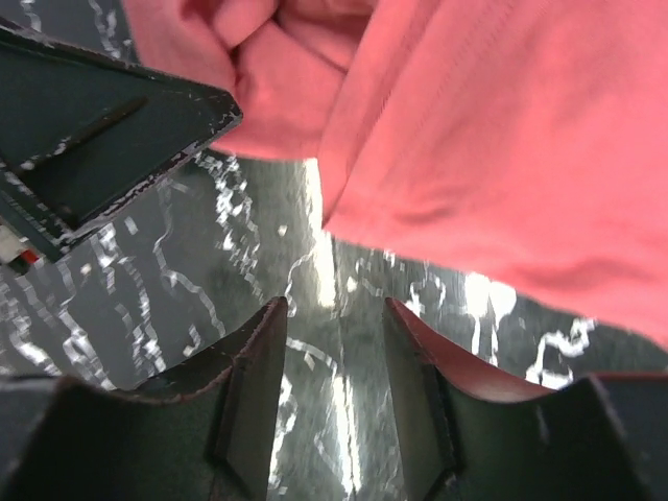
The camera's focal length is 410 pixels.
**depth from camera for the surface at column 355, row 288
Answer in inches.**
9 inches

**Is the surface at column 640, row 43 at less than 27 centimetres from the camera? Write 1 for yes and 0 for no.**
1

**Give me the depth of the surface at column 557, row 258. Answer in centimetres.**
18 centimetres

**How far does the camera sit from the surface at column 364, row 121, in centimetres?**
17 centimetres

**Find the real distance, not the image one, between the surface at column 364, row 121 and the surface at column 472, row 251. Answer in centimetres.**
8 centimetres

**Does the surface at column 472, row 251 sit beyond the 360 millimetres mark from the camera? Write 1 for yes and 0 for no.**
0

